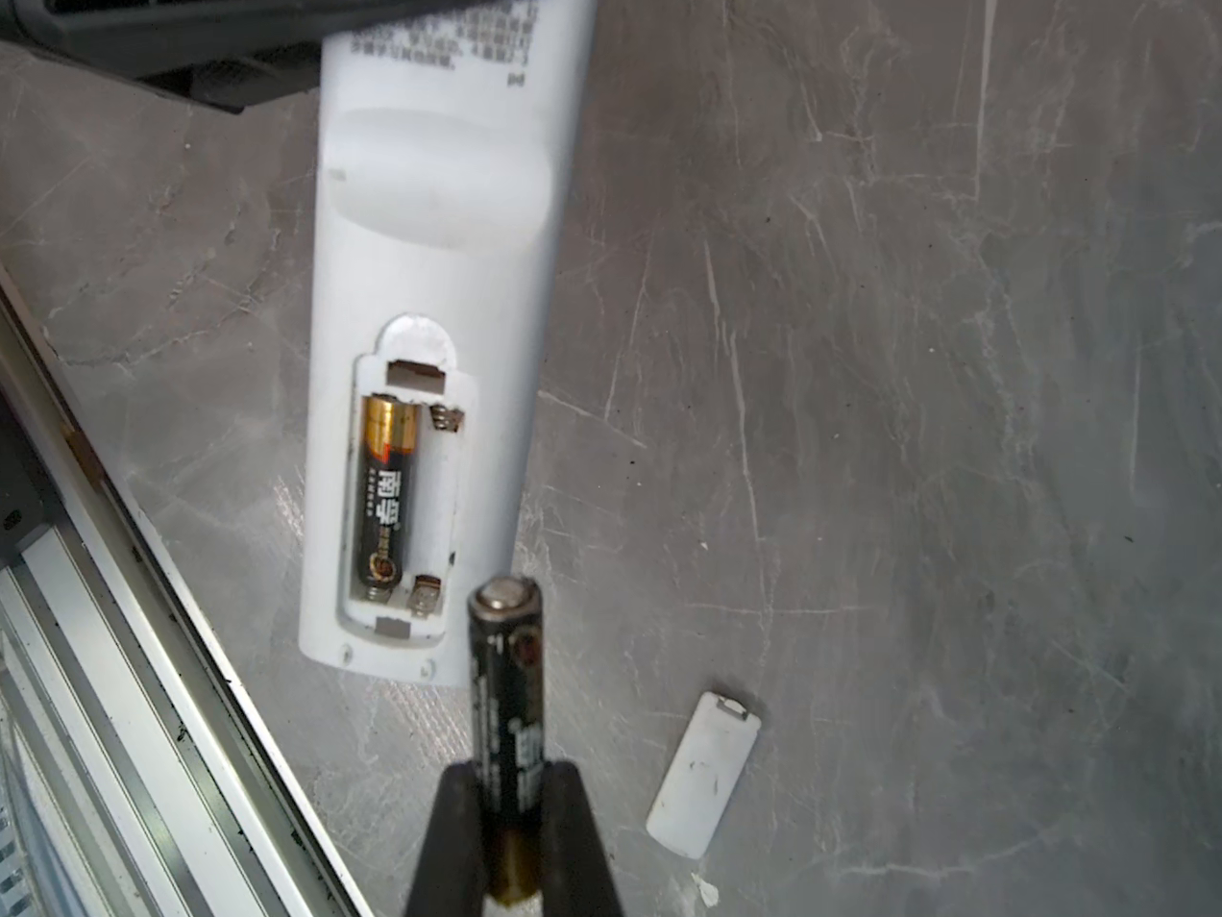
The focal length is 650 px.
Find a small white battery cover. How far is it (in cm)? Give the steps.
Location: (720, 731)
Edges: (670, 849), (735, 702)
Size in the image = √((735 − 670)² + (849 − 702)²) = 161 px
Physical size ≈ 6.2 cm
Depth = focal length × physical size ÷ size in the image = 650 × 6.2 ÷ 161 = 25.0 cm
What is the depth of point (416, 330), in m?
0.13
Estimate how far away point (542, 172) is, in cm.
11.9
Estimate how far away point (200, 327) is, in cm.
31.6
